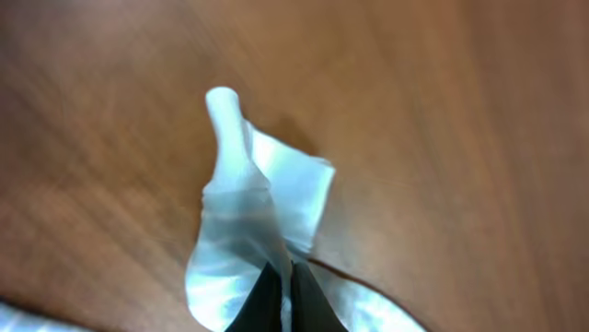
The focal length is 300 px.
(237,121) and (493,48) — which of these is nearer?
(237,121)

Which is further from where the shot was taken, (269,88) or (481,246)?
(481,246)

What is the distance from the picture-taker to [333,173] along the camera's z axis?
5.16 inches

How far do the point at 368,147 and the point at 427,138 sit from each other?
0.102 ft

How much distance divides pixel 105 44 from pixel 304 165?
0.082m

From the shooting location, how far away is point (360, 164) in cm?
13.4

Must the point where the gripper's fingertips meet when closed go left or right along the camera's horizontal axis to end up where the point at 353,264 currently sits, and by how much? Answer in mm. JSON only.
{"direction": "right", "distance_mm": 31}

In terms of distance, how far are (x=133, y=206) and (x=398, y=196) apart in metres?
0.116

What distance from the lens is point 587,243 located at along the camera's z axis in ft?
0.652

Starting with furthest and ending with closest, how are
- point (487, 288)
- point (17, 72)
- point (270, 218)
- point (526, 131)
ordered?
point (487, 288) > point (526, 131) > point (270, 218) > point (17, 72)

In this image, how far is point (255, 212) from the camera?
122 millimetres

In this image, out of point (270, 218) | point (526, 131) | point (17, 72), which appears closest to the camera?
point (17, 72)

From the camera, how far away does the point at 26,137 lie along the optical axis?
96mm

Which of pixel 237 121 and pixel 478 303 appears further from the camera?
pixel 478 303

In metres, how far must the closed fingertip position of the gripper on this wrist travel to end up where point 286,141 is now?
0.051

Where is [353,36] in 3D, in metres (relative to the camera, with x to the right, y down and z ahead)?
(0.024, -0.050, 0.117)

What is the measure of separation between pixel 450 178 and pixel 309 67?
0.304 feet

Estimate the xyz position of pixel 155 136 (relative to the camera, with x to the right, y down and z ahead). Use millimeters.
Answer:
(-49, -10, 107)

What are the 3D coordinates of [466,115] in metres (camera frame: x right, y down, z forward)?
(0.084, -0.024, 0.142)

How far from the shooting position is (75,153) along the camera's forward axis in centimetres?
10.1

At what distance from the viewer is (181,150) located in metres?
0.111

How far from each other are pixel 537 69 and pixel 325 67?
4.48 inches

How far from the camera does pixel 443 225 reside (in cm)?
15.8

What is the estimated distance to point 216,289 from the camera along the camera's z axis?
0.410 ft

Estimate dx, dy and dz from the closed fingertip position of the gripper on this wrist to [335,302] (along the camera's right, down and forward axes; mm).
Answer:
(22, 34, 56)

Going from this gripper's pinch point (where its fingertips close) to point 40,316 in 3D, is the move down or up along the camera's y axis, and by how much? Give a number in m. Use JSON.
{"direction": "down", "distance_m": 0.023}

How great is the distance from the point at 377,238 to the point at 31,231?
142 millimetres
